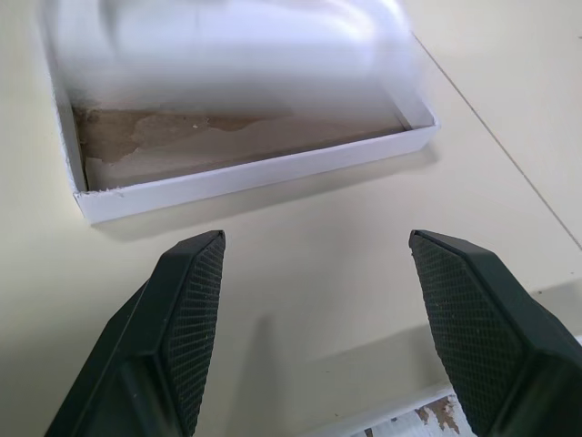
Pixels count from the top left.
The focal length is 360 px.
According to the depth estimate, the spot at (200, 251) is 8.0 cm from the camera.
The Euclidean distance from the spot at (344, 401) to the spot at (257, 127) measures 13.0 cm.
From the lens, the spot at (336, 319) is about 14.1 cm away.
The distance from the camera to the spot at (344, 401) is 12.9 cm.
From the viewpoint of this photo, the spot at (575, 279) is 19.1 cm away.
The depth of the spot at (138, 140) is 16.5 cm.
